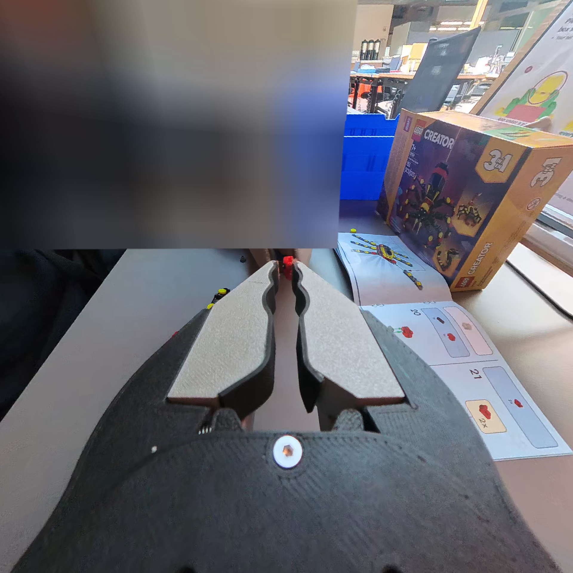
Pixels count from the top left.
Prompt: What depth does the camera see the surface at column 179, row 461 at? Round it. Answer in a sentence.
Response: The distance between the lens and the surface at column 179, row 461 is 5 cm.

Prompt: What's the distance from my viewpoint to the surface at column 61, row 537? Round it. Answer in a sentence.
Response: In camera coordinates, the surface at column 61, row 537 has a depth of 4 cm.

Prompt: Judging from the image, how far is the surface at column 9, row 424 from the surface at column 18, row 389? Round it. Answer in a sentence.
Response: The distance separating the surface at column 9, row 424 and the surface at column 18, row 389 is roughly 8 cm.

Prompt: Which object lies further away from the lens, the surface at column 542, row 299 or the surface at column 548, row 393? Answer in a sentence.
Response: Out of the surface at column 542, row 299 and the surface at column 548, row 393, the one further from the camera is the surface at column 542, row 299.

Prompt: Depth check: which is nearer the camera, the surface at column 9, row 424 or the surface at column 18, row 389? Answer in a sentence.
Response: Between the surface at column 18, row 389 and the surface at column 9, row 424, the nearer to the camera turns out to be the surface at column 9, row 424.

